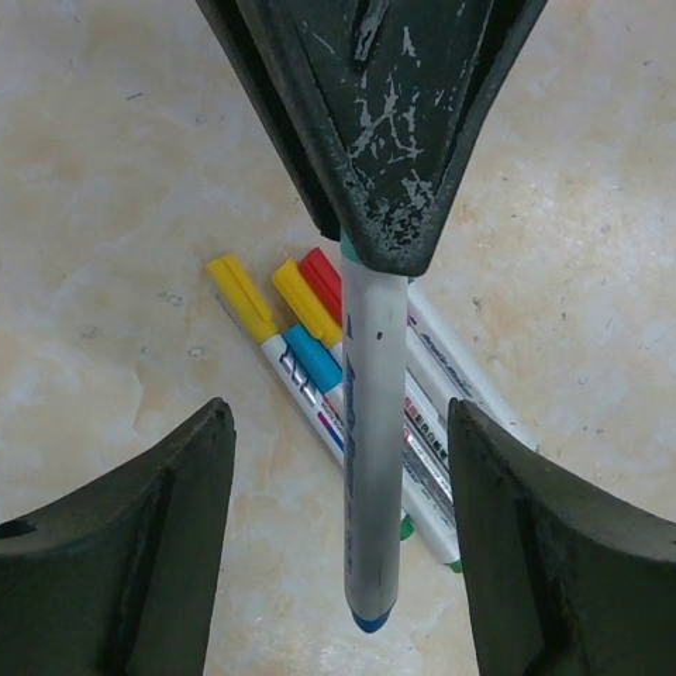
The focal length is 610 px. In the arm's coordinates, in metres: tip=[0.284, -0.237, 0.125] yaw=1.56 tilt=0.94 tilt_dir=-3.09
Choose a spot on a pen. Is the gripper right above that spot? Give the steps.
Pen: at (373, 289)
Spot straight below the gripper: (341, 417)
Gap right in the image: about 0.010 m
Gap up in the image: about 0.025 m
Image right, in the arm's axes = (cos(yaw), sin(yaw)) = (cos(1.56), sin(1.56)) = (0.011, 1.000)
Image up, in the arm's axes = (-sin(yaw), cos(yaw)) = (-1.000, 0.011)
Move = gap right * image right + gap up * image up = 0.010 * (0.011, 1.000) + 0.025 * (-1.000, 0.011) = (-0.025, 0.010) m
Target = tip + move = (0.284, -0.237) + (-0.025, 0.010) = (0.259, -0.227) m
Length of the move = sqrt((-0.025)^2 + 0.010^2) = 0.027 m
Lined up (within 0.02 m)? 0.027 >= 0.02, so no
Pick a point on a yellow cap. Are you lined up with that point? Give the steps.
Yellow cap: at (224, 268)
Spot straight below the gripper: (341, 417)
Gap right in the image: about -0.057 m
Gap up in the image: about 0.055 m
Image right, in the arm's axes = (cos(yaw), sin(yaw)) = (cos(1.56), sin(1.56)) = (0.011, 1.000)
Image up, in the arm's axes = (-sin(yaw), cos(yaw)) = (-1.000, 0.011)
Move = gap right * image right + gap up * image up = -0.057 * (0.011, 1.000) + 0.055 * (-1.000, 0.011) = (-0.056, -0.056) m
Target = tip + move = (0.284, -0.237) + (-0.056, -0.056) = (0.228, -0.293) m
Length of the move = sqrt((-0.056)^2 + (-0.056)^2) = 0.079 m
Lined up (within 0.02 m)? 0.079 >= 0.02, so no
